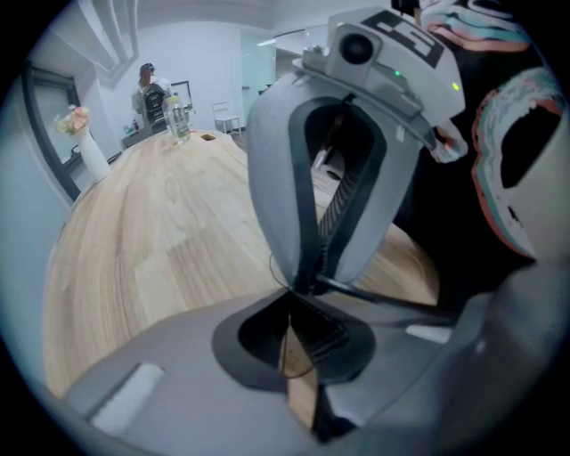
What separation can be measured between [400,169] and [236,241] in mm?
162

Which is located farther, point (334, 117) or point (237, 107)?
point (237, 107)

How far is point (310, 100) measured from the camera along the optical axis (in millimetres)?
66

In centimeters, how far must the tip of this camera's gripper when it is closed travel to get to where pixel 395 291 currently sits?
11.5

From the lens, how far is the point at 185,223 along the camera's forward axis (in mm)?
157

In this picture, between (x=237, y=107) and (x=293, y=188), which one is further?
(x=237, y=107)

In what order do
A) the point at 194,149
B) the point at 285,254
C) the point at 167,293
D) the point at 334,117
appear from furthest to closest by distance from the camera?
the point at 194,149 → the point at 167,293 → the point at 334,117 → the point at 285,254

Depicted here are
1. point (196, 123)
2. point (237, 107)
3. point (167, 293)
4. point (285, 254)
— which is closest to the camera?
point (285, 254)

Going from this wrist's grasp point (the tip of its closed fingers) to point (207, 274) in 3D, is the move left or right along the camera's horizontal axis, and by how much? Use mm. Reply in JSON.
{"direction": "left", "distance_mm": 88}

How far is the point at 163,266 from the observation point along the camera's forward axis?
118 millimetres

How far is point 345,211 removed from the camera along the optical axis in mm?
62

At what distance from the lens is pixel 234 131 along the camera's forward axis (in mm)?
2635

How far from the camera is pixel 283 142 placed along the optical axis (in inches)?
2.51

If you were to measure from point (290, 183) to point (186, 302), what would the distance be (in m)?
0.141

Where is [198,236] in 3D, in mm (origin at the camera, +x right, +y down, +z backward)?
(-108, 16, -147)

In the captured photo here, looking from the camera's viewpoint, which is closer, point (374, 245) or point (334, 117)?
point (374, 245)

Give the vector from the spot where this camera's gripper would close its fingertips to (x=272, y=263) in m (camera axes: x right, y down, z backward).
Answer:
(-0.022, -0.013, -0.024)

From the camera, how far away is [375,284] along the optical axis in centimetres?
12.1

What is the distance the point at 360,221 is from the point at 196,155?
409mm

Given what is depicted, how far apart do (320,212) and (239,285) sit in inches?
5.32

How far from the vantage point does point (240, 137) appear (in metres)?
2.552

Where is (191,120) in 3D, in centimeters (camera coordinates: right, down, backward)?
(-186.2, -203.5, -193.7)

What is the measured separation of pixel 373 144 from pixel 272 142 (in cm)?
6.3

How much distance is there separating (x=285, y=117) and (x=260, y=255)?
4.82 inches

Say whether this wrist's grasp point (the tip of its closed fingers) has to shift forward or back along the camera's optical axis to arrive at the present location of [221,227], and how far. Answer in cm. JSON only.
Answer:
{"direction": "forward", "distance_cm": 4.8}

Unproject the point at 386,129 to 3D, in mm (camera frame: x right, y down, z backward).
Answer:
(68, -64, -68)

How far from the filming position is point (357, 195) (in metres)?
0.063
